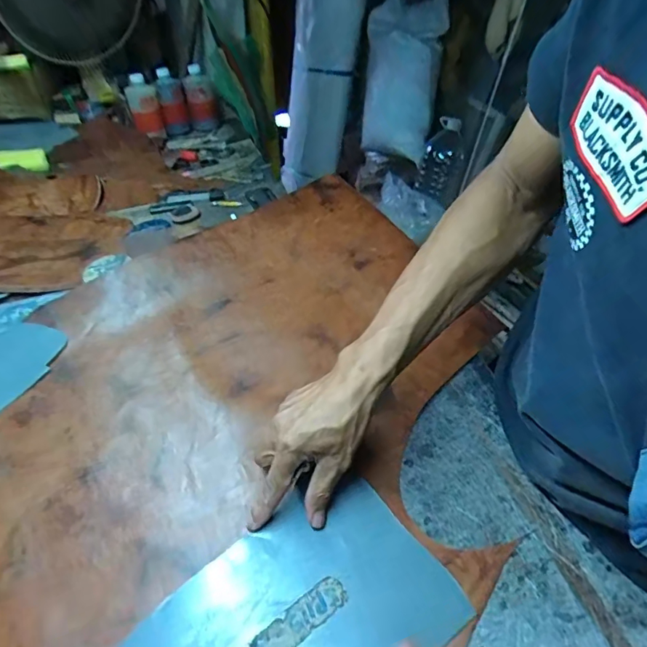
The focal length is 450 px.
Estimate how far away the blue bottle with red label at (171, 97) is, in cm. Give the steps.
Edges: (165, 67), (179, 135)
True size ≈ 18.3 cm
Apparent size = √((179 − 165)² + (135 − 67)²) = 69 px
Distance from the camera = focal length × true size / apparent size = 450 × 18.3 / 69 = 119.3 cm
